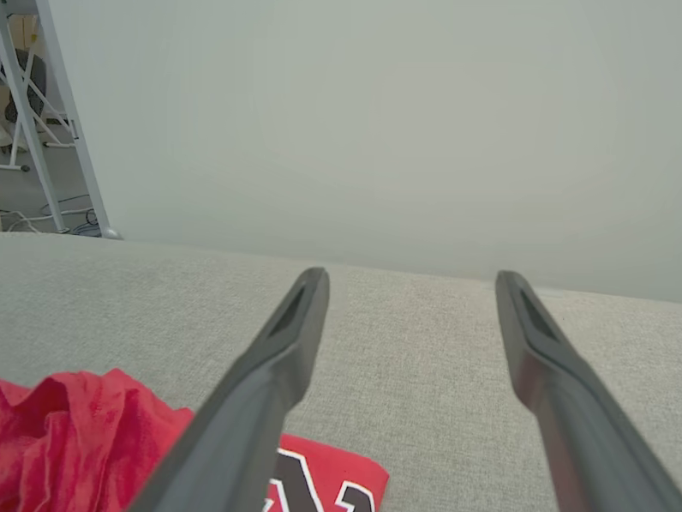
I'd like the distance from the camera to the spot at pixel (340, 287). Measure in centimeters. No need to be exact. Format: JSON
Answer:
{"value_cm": 45}
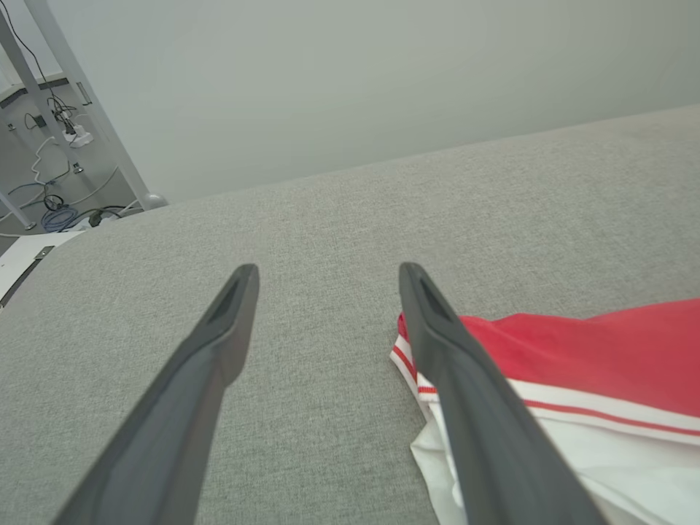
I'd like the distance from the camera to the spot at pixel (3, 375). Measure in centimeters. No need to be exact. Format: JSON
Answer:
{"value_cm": 26}
